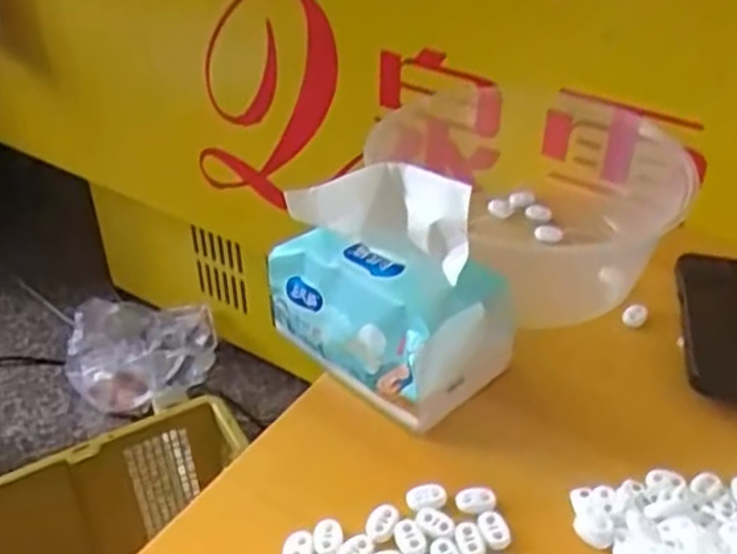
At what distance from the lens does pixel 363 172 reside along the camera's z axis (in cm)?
48.8

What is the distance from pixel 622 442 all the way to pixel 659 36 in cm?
68.0

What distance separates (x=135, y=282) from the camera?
1.31 m

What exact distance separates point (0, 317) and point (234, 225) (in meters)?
0.59

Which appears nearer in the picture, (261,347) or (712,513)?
(712,513)

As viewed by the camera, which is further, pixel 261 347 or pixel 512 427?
pixel 261 347

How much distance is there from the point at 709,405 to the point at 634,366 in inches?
2.11

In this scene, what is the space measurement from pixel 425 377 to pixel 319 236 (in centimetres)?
11.9

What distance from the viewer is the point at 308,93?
0.83 metres

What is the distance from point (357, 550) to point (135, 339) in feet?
2.96

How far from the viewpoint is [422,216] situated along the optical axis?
48.0cm

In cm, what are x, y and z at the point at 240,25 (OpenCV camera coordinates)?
(-13.8, -27.1, 87.2)

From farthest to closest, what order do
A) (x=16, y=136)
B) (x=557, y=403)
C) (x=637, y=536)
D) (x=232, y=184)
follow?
(x=16, y=136), (x=232, y=184), (x=557, y=403), (x=637, y=536)

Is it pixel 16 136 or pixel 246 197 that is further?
pixel 16 136

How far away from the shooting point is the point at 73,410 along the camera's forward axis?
3.952 feet

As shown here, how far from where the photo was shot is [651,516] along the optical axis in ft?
1.41

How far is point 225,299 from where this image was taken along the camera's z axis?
1256 millimetres

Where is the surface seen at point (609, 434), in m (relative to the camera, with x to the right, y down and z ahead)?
(0.152, 0.099, 0.501)

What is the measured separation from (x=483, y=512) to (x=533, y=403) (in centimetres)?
10.1

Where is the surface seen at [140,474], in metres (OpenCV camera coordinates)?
(-0.255, 0.221, 0.901)

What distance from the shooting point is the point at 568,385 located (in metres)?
0.53

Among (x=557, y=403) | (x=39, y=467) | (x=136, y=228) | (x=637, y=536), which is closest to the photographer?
(x=637, y=536)

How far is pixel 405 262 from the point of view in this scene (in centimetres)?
49.2
